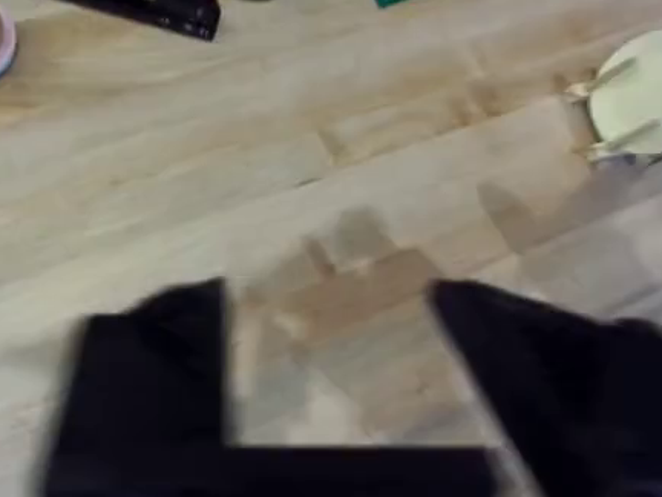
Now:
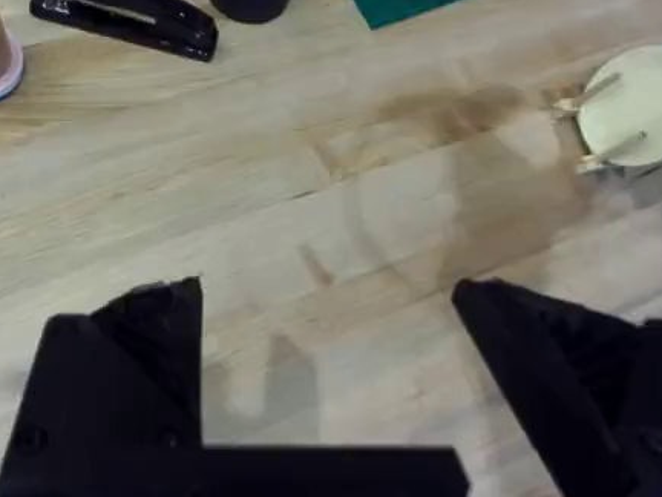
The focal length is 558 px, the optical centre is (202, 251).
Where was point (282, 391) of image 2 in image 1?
[284, 385]
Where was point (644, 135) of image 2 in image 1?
[657, 123]
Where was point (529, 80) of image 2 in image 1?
[540, 63]
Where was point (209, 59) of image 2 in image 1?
[211, 37]
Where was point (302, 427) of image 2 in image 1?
[308, 419]
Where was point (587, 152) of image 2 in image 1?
[598, 139]
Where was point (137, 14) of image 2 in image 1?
out of view
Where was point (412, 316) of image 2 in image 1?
[417, 308]
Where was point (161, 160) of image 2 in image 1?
[161, 145]
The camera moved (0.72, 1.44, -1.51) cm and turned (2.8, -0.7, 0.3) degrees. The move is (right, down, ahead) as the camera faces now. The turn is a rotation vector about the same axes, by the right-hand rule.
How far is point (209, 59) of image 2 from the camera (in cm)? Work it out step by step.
Same point in image 1: (211, 37)
Lens distortion: small
Without the rotation = (211, 37) rotated by (-2.8, 0.7, -0.3) degrees = (217, 68)
Shift in y = 68 - 59 = 9 px, too small to triangulate
Depth by eye ~ 56.4 cm
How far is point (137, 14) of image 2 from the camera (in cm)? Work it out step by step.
Same point in image 1: out of view, so can't triangulate
Depth by eye ~ 53.2 cm
